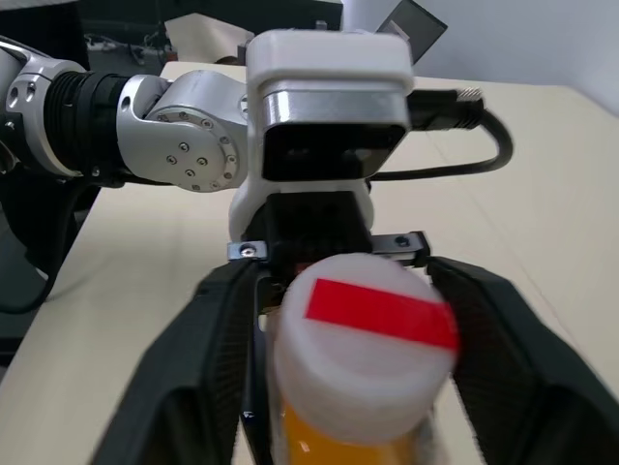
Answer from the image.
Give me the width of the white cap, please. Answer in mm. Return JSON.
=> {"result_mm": 37}
